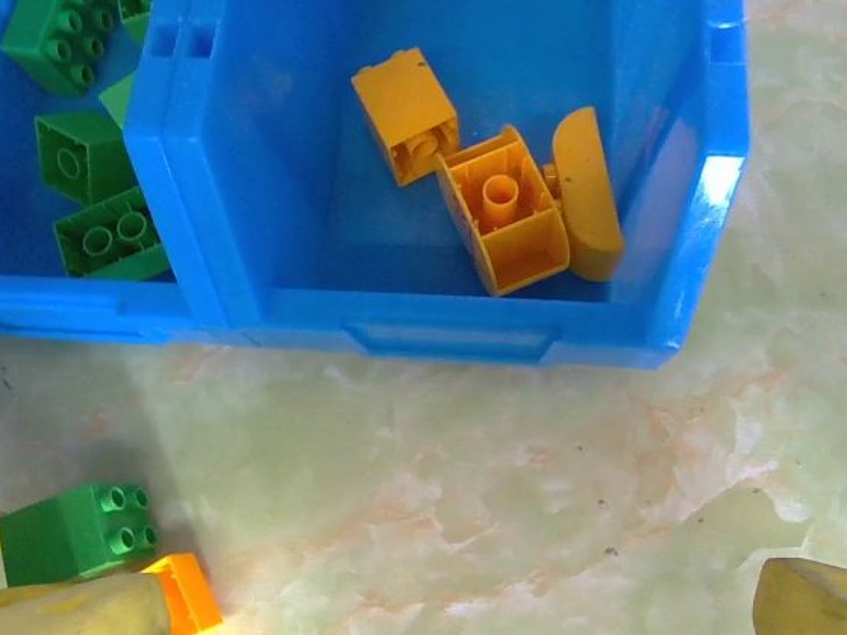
**Question:** Operator here: in the gripper camera, should I jog up or down to aim at the blue tray at pixel <297, 246>?
**Answer:** up

**Question:** How close are the fingertips to the green brick at pixel <85, 531>, distance-wise, in cm?
**Answer:** 18.4 cm

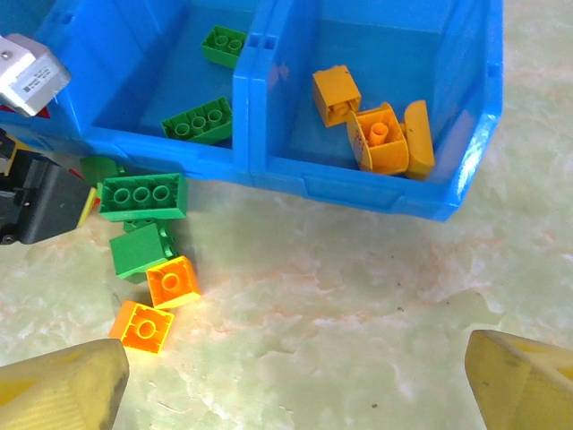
**Question:** Operator here: in the gripper camera, should I jog up or down to aim at the blue tray at pixel <138, 66>?
**Answer:** up

**Question:** How close are the fingertips to the orange lego at pixel <172, 279>, distance-wise, in cm?
**Answer:** 20.1 cm

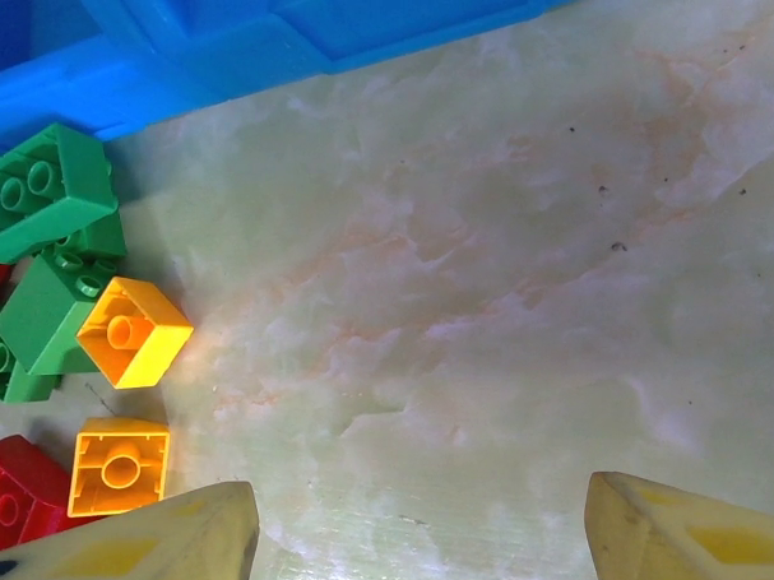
**Question:** How close are the fingertips to the orange brick at pixel <120, 455>, distance-wise, in cm?
**Answer:** 15.1 cm

